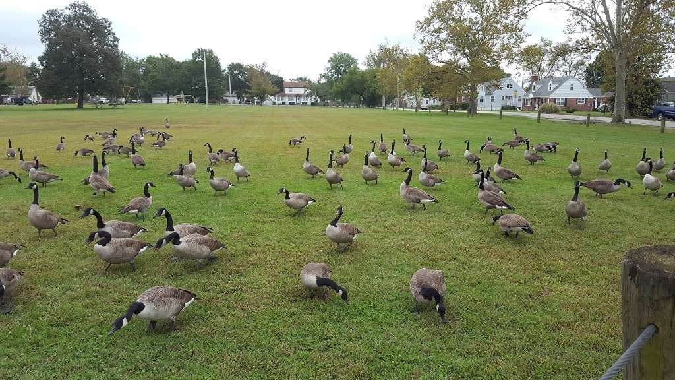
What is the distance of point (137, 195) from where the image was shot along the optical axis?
1299 centimetres

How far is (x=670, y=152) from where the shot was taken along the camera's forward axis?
22.1 meters

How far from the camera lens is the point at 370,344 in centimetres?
533

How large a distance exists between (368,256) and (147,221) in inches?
240

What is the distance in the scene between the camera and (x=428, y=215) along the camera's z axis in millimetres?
10977

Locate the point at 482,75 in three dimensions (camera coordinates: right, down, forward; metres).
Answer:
(20.57, -16.19, 54.97)

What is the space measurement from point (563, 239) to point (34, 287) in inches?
429

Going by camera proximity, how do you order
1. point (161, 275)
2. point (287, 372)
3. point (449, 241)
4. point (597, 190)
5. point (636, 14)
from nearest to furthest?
1. point (287, 372)
2. point (161, 275)
3. point (449, 241)
4. point (597, 190)
5. point (636, 14)

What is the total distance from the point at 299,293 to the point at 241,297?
981 millimetres

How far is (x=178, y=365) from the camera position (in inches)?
194

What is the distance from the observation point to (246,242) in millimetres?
8953

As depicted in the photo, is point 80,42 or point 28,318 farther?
point 80,42

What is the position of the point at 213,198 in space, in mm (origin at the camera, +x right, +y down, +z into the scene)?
(-4060, 291, 12688)

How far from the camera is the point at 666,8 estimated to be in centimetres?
3503

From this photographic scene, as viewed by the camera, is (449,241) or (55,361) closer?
(55,361)

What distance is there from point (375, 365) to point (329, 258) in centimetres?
335

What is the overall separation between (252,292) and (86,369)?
2544mm

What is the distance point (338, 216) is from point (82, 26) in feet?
302

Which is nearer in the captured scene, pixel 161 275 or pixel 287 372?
pixel 287 372

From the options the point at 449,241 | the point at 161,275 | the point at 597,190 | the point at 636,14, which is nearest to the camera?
the point at 161,275

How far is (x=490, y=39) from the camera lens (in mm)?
55812

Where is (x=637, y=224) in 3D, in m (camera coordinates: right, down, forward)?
(7.70, 0.89, 9.98)

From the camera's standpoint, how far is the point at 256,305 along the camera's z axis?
633 centimetres
